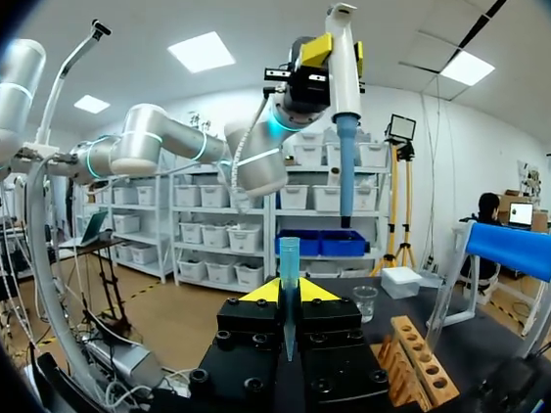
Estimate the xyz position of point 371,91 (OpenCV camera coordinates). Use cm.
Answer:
(124.8, -153.9, 222.3)

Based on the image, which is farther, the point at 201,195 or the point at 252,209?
the point at 201,195

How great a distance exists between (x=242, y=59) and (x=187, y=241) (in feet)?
7.254

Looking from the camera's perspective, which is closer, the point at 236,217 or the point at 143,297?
the point at 143,297

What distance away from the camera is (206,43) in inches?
59.51

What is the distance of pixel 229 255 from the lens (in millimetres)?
2362

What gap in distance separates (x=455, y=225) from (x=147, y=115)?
287.0 centimetres

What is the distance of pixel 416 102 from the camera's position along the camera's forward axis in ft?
6.901

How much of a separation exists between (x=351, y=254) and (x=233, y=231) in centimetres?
113.7

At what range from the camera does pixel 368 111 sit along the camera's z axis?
7.359 feet

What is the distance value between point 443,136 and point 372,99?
1.178 metres

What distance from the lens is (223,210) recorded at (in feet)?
6.789

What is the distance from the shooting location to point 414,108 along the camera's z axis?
2115 millimetres

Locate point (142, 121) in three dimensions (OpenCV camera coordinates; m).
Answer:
(-0.338, -0.209, 0.408)

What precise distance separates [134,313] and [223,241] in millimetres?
1235

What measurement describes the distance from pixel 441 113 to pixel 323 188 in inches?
91.45

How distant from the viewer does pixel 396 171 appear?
161.9cm

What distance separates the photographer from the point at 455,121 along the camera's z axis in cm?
198.7

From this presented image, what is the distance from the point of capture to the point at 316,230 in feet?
7.826

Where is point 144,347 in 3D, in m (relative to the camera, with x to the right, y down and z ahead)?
(-0.687, 0.715, 0.705)

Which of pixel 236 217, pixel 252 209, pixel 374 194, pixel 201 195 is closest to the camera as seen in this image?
pixel 374 194

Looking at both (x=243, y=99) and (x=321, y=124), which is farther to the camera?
(x=243, y=99)

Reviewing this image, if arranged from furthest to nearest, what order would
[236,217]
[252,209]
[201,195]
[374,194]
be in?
1. [236,217]
2. [201,195]
3. [252,209]
4. [374,194]
